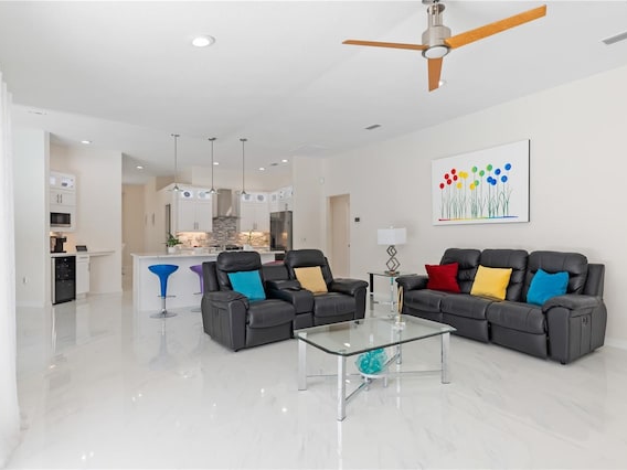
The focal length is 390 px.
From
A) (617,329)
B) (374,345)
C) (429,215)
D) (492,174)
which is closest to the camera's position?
(374,345)

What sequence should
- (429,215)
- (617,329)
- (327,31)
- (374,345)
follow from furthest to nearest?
(429,215)
(617,329)
(327,31)
(374,345)

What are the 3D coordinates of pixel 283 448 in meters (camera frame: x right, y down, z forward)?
(-0.17, 1.22, 2.22)

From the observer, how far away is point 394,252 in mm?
6914

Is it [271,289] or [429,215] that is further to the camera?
[429,215]

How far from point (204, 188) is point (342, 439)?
8.54 m

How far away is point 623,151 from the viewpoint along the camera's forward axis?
13.2 ft

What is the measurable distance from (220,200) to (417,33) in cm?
762

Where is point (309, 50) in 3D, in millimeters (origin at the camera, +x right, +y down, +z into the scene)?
(-33, -1716, 3608)

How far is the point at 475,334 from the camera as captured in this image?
4135 millimetres

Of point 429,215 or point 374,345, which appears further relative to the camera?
point 429,215

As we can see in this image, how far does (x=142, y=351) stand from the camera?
4.09 metres

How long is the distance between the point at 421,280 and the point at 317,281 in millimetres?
1393

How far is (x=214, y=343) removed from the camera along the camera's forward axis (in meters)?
4.33

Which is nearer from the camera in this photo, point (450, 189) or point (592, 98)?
point (592, 98)

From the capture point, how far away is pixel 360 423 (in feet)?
8.21

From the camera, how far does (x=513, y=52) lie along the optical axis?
3.70 metres

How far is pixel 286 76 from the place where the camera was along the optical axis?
4221 millimetres

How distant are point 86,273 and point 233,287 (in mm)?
4581

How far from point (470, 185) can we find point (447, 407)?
3709mm

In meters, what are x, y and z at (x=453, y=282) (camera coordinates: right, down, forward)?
(1.78, 0.61, 4.90)

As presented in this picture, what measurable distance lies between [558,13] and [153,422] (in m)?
4.26

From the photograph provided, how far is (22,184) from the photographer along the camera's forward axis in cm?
674
